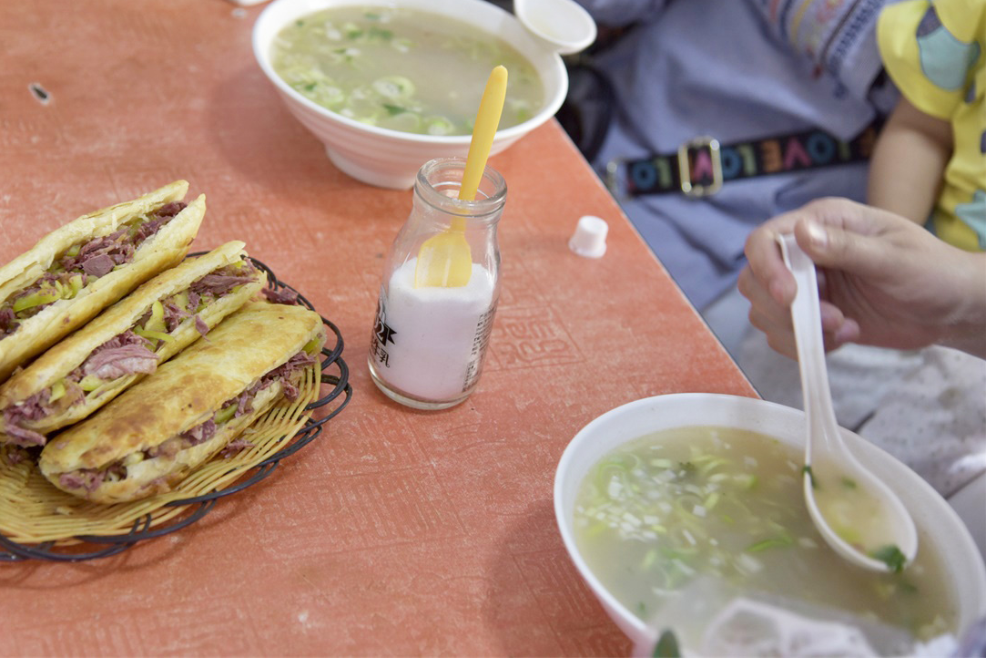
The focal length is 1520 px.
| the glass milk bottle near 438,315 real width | 5.5 centimetres |
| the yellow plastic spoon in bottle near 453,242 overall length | 10.6 centimetres |
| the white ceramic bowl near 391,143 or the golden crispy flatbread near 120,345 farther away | the white ceramic bowl |
